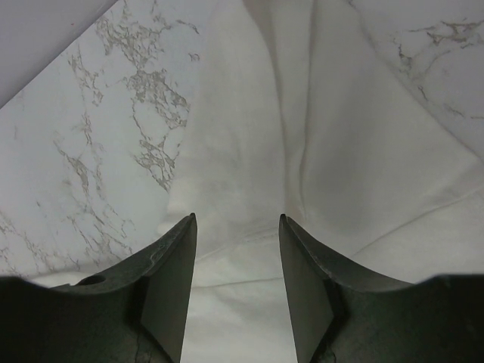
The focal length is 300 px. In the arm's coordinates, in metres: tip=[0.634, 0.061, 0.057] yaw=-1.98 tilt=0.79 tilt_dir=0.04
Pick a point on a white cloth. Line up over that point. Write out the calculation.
White cloth: pixel (305, 130)
Spot straight below the gripper: (261, 205)
Error right in the image ≈ 0.026 m
Error up in the image ≈ 0.046 m
Image right, in the arm's axes = (cos(yaw), sin(yaw)) = (cos(-1.98), sin(-1.98)) = (-0.398, -0.917)
Image up, in the arm's axes = (-sin(yaw), cos(yaw)) = (0.917, -0.398)
Move = error right × image right + error up × image up = 0.026 × (-0.398, -0.917) + 0.046 × (0.917, -0.398) = (0.032, -0.042) m
New position = tip + move = (0.634, 0.061) + (0.032, -0.042) = (0.666, 0.019) m
Distance to move = √(0.032² + (-0.042)²) = 0.053 m
Lined up before the move (within 0.02 m)? 0.053 ≥ 0.02, so no
